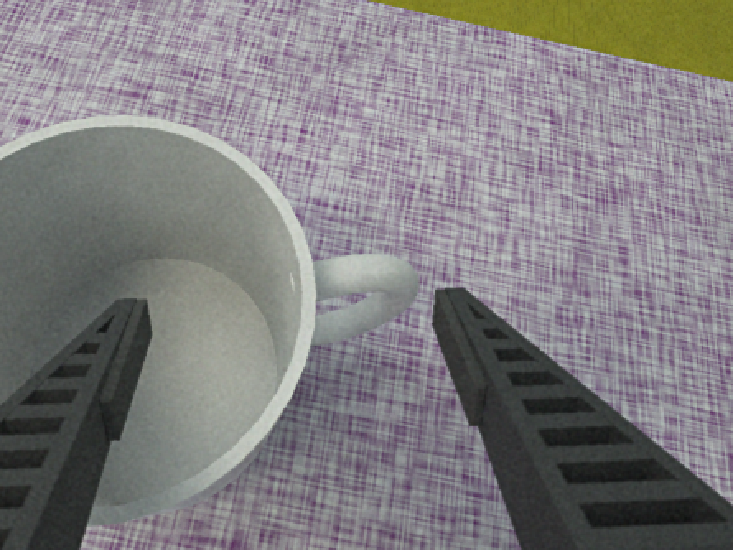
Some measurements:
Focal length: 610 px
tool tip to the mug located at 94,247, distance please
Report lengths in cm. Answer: Around 10.2 centimeters, I'd say.
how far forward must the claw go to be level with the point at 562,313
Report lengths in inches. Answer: 3.5 inches ahead.
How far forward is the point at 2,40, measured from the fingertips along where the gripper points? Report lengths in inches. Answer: About 6.8 inches, forward only.
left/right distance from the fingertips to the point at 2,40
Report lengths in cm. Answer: Close to 12.5 centimeters left.
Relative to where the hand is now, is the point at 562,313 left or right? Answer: right
